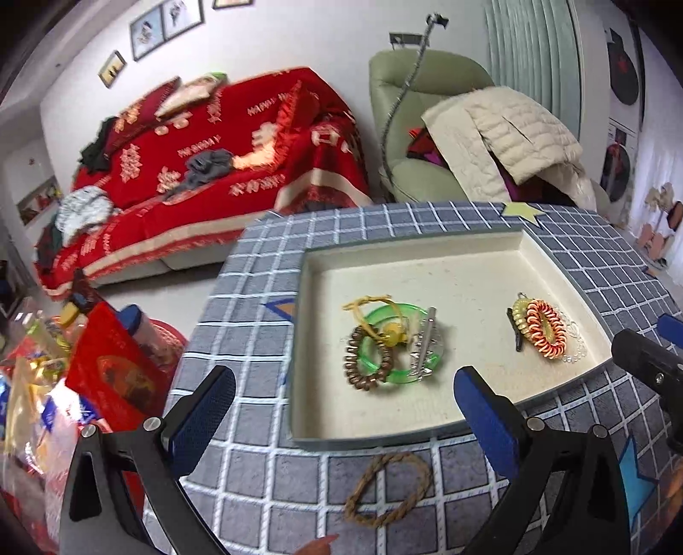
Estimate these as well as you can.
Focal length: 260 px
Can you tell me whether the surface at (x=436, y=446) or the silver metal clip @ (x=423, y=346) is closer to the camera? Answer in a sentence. For the surface at (x=436, y=446) versus the silver metal clip @ (x=423, y=346), closer to the camera is the surface at (x=436, y=446).
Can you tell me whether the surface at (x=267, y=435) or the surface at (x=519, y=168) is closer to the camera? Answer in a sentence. For the surface at (x=267, y=435) versus the surface at (x=519, y=168), closer to the camera is the surface at (x=267, y=435).
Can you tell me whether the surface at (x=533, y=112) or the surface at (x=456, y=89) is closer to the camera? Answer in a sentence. For the surface at (x=533, y=112) versus the surface at (x=456, y=89), closer to the camera is the surface at (x=533, y=112).
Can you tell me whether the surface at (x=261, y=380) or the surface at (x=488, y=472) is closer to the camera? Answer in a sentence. For the surface at (x=261, y=380) versus the surface at (x=488, y=472), closer to the camera is the surface at (x=488, y=472).
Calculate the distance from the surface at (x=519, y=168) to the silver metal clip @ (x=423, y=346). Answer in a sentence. The surface at (x=519, y=168) and the silver metal clip @ (x=423, y=346) are 603 millimetres apart.
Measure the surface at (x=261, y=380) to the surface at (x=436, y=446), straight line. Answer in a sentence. Measured point to point, the surface at (x=261, y=380) and the surface at (x=436, y=446) are 153 millimetres apart.
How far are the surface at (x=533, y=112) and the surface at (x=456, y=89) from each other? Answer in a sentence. The segment joining the surface at (x=533, y=112) and the surface at (x=456, y=89) has a length of 633 millimetres.
